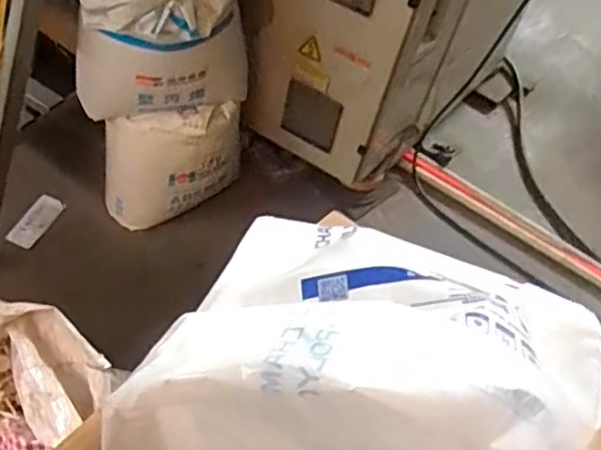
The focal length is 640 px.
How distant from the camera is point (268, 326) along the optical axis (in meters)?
0.55

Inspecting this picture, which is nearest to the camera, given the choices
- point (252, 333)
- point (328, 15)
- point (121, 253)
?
point (252, 333)

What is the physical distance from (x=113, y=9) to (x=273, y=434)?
902 mm

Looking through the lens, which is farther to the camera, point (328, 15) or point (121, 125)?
point (121, 125)

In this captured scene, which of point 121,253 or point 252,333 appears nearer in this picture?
point 252,333

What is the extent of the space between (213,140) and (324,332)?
113.3cm

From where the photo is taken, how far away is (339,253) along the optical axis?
758 millimetres

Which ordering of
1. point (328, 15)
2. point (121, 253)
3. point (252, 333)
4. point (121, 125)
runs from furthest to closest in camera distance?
point (121, 253), point (121, 125), point (328, 15), point (252, 333)

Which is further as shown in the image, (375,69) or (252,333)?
(375,69)

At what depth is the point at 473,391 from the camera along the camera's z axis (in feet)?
1.56

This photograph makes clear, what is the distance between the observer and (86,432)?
616mm

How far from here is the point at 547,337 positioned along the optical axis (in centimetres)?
74.5

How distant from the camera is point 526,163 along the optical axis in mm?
2244

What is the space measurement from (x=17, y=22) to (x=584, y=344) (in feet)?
3.61

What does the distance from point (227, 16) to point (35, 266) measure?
0.90 metres

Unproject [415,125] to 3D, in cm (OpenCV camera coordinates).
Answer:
(29.6, -26.0, 188.1)

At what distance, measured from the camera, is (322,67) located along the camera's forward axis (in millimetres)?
1545

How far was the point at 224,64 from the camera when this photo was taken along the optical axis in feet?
4.86

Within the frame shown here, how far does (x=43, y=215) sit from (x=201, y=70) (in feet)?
2.15

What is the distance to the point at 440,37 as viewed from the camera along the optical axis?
1524 mm

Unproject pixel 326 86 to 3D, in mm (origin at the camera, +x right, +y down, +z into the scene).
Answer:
(49, -311, 1575)

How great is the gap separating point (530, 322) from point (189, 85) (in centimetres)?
97.3

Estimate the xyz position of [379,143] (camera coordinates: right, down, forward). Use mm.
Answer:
(194, -204, 1788)
